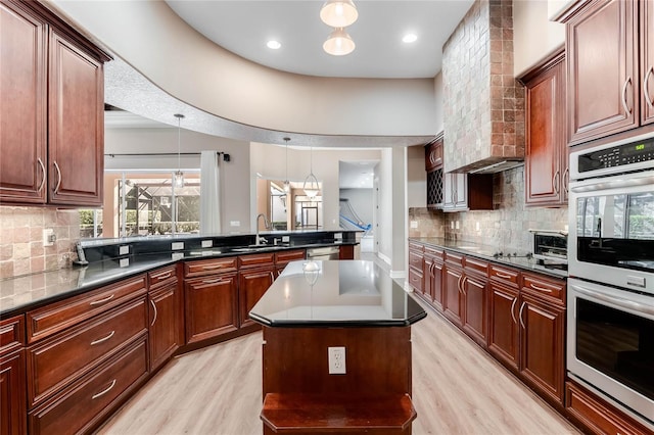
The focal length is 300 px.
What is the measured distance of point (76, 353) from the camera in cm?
169

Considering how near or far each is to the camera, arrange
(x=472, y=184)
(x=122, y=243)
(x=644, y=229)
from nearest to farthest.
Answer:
(x=644, y=229) → (x=122, y=243) → (x=472, y=184)

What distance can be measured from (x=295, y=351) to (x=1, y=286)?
1.73 meters

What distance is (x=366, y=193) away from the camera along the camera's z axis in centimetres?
1703

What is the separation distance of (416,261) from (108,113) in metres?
5.74

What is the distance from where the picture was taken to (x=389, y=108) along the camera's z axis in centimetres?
428

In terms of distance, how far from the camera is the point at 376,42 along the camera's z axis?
3375 millimetres

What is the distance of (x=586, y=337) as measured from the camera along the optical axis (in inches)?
68.8

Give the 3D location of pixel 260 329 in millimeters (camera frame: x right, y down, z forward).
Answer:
(-778, 1300, 3508)

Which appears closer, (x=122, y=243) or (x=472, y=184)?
(x=122, y=243)

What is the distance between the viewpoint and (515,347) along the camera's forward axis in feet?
7.74

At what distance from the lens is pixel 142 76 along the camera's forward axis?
248 cm

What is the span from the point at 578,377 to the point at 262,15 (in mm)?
3760

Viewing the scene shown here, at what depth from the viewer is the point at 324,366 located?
132 cm

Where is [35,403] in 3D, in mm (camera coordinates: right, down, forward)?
(-1407, 900, 1456)

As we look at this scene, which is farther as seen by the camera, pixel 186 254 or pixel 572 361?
pixel 186 254

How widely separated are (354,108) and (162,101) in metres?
2.39

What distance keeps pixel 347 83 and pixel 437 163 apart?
1803 millimetres

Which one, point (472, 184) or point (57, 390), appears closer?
point (57, 390)

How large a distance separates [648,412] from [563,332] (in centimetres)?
52

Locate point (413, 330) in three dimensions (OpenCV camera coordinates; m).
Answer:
(1.00, 1.31, 3.49)

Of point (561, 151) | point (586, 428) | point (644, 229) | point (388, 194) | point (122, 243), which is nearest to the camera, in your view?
point (644, 229)

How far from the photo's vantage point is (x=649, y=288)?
55.9 inches
